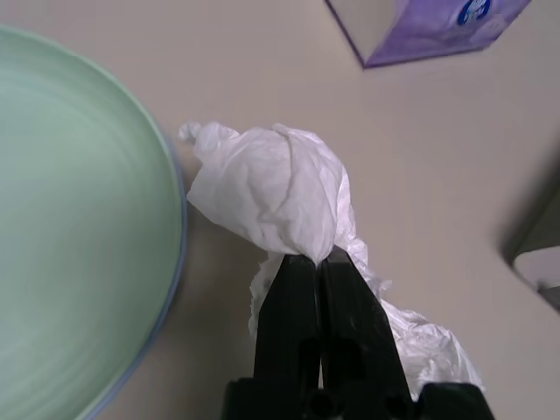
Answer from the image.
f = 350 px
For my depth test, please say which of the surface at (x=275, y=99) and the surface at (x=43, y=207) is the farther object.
the surface at (x=275, y=99)
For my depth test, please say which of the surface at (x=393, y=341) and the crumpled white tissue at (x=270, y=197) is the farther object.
the crumpled white tissue at (x=270, y=197)
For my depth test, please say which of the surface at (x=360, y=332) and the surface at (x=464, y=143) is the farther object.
the surface at (x=464, y=143)
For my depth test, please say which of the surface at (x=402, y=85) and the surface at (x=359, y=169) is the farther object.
the surface at (x=402, y=85)
